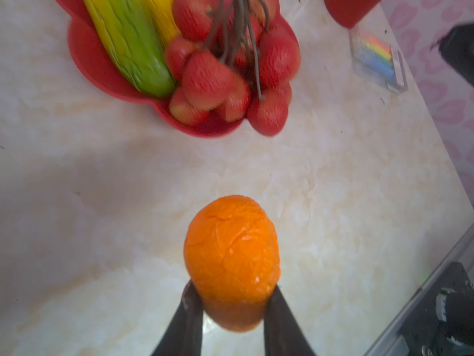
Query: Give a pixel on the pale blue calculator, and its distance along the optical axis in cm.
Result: I can't see the pale blue calculator here.
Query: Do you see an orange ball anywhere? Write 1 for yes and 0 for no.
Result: 1
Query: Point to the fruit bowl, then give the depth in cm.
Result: 84,55, 17 centimeters
